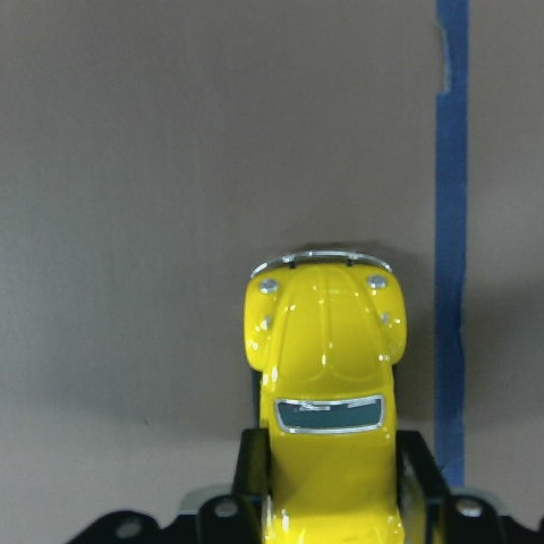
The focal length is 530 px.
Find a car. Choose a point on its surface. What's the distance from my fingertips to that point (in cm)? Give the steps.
Where the fingertips would meet: at (330, 462), depth: about 16.0 cm
Car: at (328, 340), depth: about 14.4 cm
Ahead = object depth - fingertip depth = 14.4 - 16.0 = -1.6 cm
Right of the fingertips: about -0.2 cm
Down from the fingertips: about -3.9 cm
Straight-line distance = sqrt(ahead^2 + right^2 + down^2) = sqrt((-1.6)^2 + (-0.2)^2 + (-3.9)^2) = 4.2 cm
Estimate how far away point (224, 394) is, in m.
0.17
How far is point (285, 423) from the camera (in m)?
0.14
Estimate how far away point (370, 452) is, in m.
0.14
